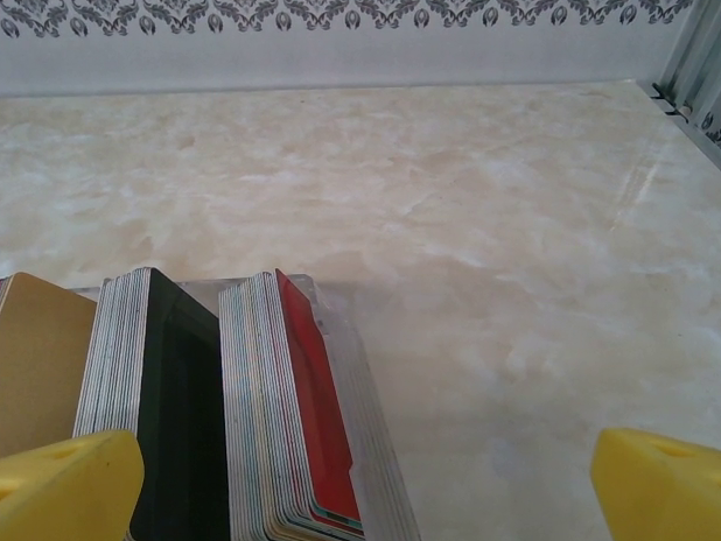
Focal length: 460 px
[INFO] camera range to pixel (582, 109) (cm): 37
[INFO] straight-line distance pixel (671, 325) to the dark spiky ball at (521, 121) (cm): dark spiky ball not visible
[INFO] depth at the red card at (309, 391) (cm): 14
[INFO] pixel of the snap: no snap in this image
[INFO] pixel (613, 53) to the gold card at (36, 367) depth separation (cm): 29
